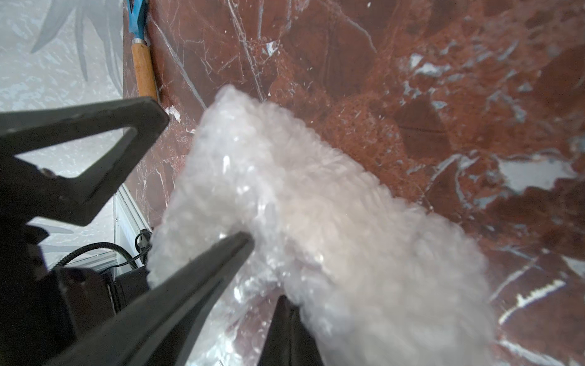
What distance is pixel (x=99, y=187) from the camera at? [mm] 106
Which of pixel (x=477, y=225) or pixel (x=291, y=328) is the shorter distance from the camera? pixel (x=291, y=328)
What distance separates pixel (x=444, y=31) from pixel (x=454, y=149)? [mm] 54
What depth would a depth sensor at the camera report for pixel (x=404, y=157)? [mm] 121
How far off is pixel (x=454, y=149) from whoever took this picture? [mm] 107
